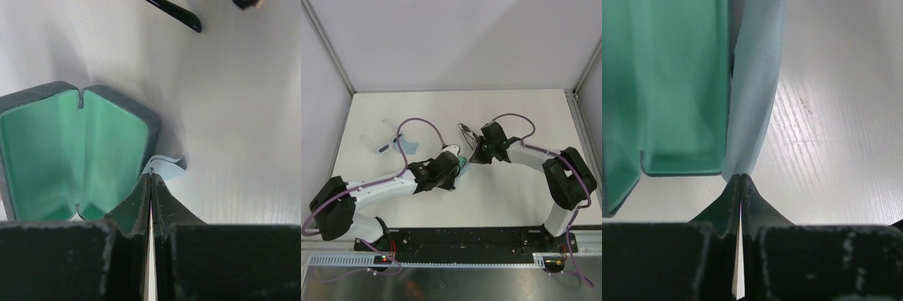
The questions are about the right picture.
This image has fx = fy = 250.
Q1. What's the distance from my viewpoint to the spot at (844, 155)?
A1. It's 0.238m away.

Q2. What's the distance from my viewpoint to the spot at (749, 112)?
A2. It's 0.169m away.

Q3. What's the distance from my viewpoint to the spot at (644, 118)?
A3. It's 0.176m away.

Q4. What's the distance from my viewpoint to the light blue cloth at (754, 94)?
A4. It's 0.167m away.

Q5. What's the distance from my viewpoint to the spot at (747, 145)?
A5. It's 0.174m away.

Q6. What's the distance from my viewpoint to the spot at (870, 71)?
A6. It's 0.224m away.

